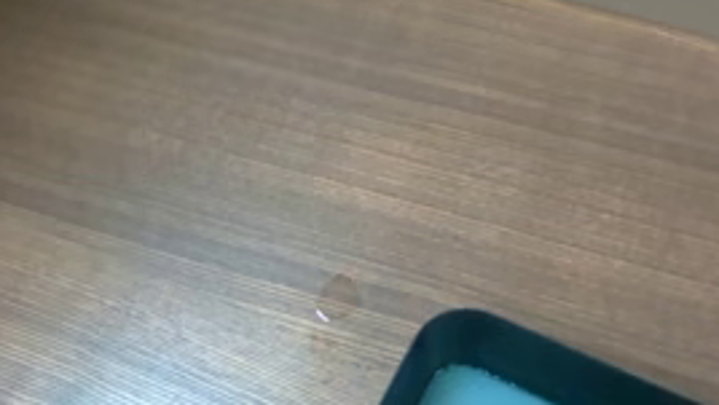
camera to the surface at (513, 52) distance pls
Report lengths in meters. Number only. -> 0.547
Is the surface at (401, 154) out past 1 metre from the camera? Return a boolean. -> false
Please give distance of the surface at (401, 154) from the surface at (384, 197). Report lengths in meters. Number only. -> 0.032
So how far away from us is the surface at (97, 63) in this picture, in meters? Number only. -> 0.551
which one is more distant the surface at (384, 197) or the surface at (545, 17) -> surface at (545, 17)
If you measured straight from the surface at (545, 17) to the surface at (513, 52) with a ruler, what would you get, in meters? Number only. -> 0.038
